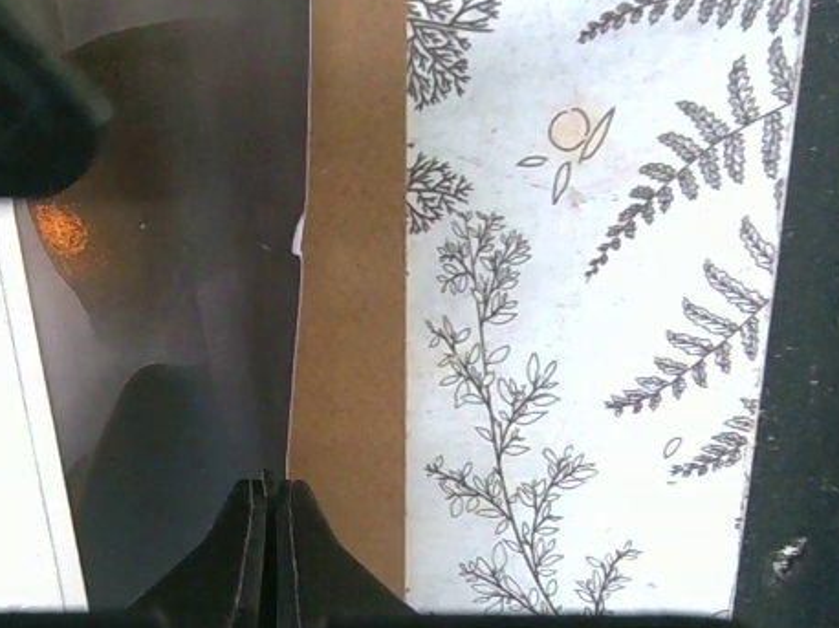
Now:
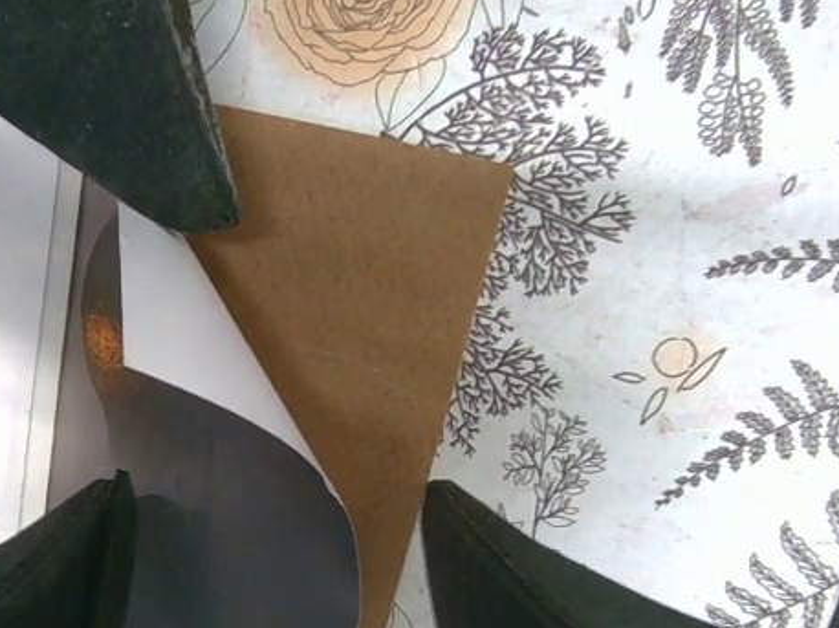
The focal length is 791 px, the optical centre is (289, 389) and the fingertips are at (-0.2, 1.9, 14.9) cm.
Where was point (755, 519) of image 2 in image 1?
[677, 264]
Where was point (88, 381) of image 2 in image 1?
[55, 273]
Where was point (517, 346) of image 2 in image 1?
[422, 161]
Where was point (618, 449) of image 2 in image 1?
[539, 233]
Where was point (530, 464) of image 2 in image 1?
[462, 271]
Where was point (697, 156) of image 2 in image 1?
out of view
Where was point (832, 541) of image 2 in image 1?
[752, 265]
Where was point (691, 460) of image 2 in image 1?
[608, 225]
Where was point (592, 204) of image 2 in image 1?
[457, 0]
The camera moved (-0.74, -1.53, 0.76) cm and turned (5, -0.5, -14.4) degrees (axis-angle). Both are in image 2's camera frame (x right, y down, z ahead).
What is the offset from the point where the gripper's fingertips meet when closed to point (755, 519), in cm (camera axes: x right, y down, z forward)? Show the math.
Same point in image 1: (677, 264)
Lens distortion: small
Without the rotation = (677, 264) rotated by (-5, 0.5, 14.4) degrees = (694, 434)
Shift in y = 434 - 519 = -85 px
Pixels from centre = 434 - 389 = 45 px
Depth = (focal length · move down - pixels from centre · move ahead) / shift = (791 · (-1.53) - 45 · 0.76) / (-85) = (-1210.23 - 34.2) / (-85) = -1244.43 / (-85) = 14.6 cm
Right of the camera = (x - centre x) · depth / focal length = (755 - 289) · 14.6 / 791 = 8.6 cm
Down from the camera = (y - centre y) · depth / focal length = (519 - 389) · 14.6 / 791 = 2.4 cm
Offset = (right, down, depth) - fingertips = (8.6, 2.4, 14.6) - (-0.2, 1.9, 14.9) = (8.8, 0.5, -0.3) cm
If I closed now, would that point be between the fingertips? no
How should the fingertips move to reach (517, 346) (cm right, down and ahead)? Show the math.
Same point in image 1: (422, 161)
Lens distortion: small
Without the rotation = (422, 161) rotated by (-5, 0.5, 14.4) degrees = (470, 273)
Shift in y = 273 - 346 = -73 px
Pixels from centre = 273 - 389 = -116 px
Depth = (focal length · move down - pixels from centre · move ahead) / shift = (791 · (-1.53) - (-116) · 0.76) / (-73) = (-1210.23 - (-88.16)) / (-73) = -1122.07 / (-73) = 15.4 cm
Right of the camera = (x - centre x) · depth / focal length = (517 - 289) · 15.4 / 791 = 4.4 cm
Down from the camera = (y - centre y) · depth / focal length = (346 - 389) · 15.4 / 791 = -0.8 cm
Offset = (right, down, depth) - fingertips = (4.4, -0.8, 15.4) - (-0.2, 1.9, 14.9) = (4.6, -2.7, 0.5) cm
If I closed now, would that point be between the fingertips? no
